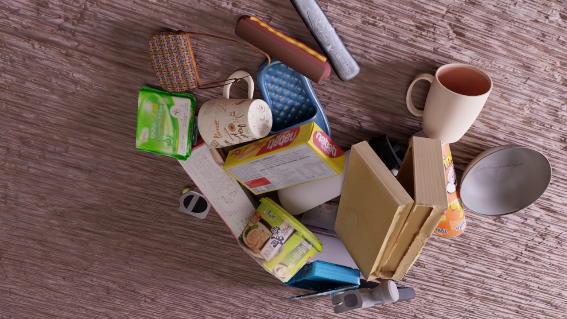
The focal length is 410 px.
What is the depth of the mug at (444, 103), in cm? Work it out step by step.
Opposite edges: (476, 67), (429, 137)
Actual size parallel to the image plane ≈ 13.2 cm
Size in the image = sqrt((476 - 429)^2 + (137 - 67)^2) = 84 px
Distance from the camera = focal length * actual size / size in the image = 410 * 13.2 / 84 = 64.4 cm
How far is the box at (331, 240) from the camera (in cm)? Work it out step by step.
Opposite edges: (332, 201), (353, 268)
Actual size parallel to the image plane ≈ 14.4 cm
Size in the image = sqrt((353 - 332)^2 + (268 - 201)^2) = 70 px
Distance from the camera = focal length * actual size / size in the image = 410 * 14.4 / 70 = 84.3 cm
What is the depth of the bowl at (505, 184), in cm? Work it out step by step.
Opposite edges: (460, 180), (550, 180)
Actual size parallel to the image plane ≈ 15.6 cm
Size in the image = 550 - 460 = 90 px
Distance from the camera = focal length * actual size / size in the image = 410 * 15.6 / 90 = 71.1 cm
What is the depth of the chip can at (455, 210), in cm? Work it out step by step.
Opposite edges: (422, 130), (447, 237)
Actual size parallel to the image plane ≈ 19.7 cm
Size in the image = sqrt((447 - 422)^2 + (237 - 130)^2) = 110 px
Distance from the camera = focal length * actual size / size in the image = 410 * 19.7 / 110 = 73.4 cm
